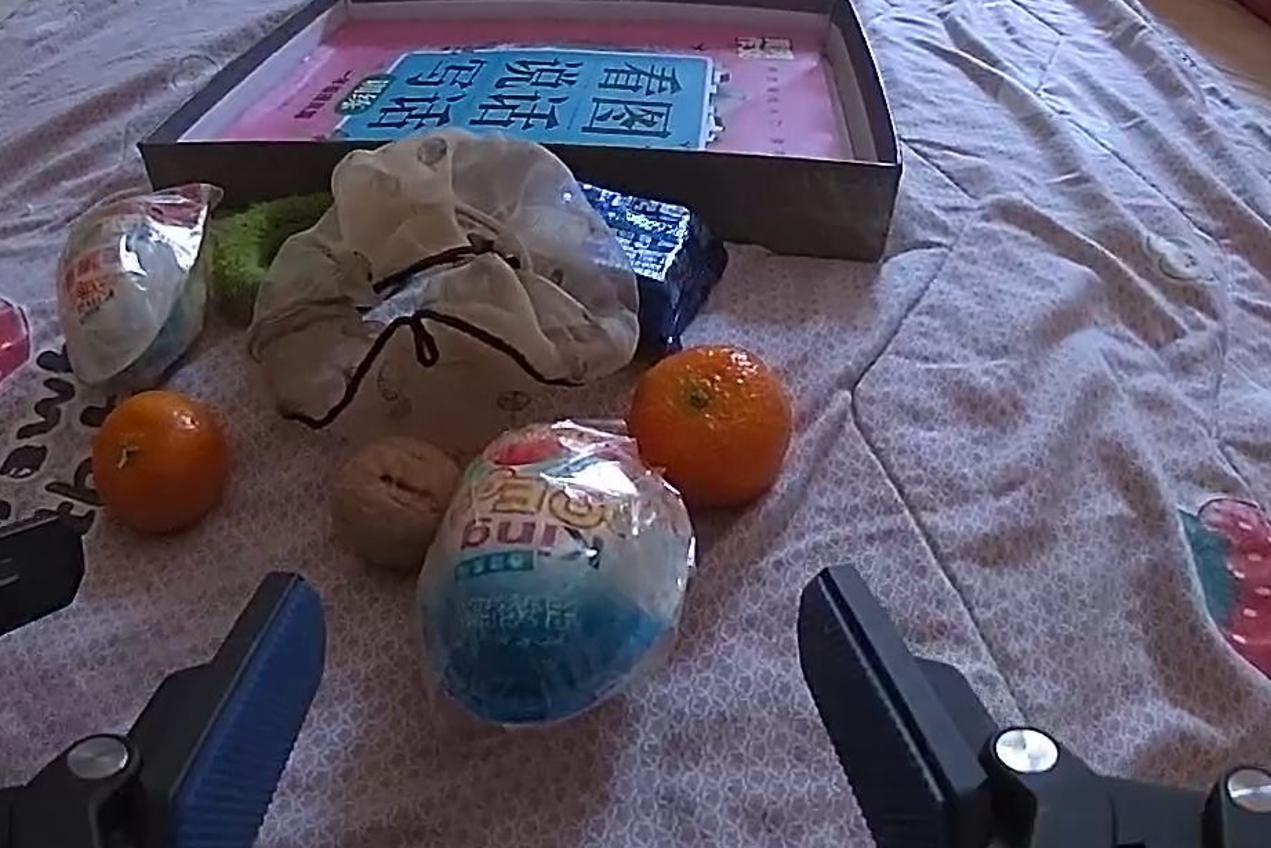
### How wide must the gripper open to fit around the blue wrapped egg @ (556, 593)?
about 48 mm

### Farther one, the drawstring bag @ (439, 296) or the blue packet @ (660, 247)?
the blue packet

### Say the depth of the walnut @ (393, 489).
about 188 mm

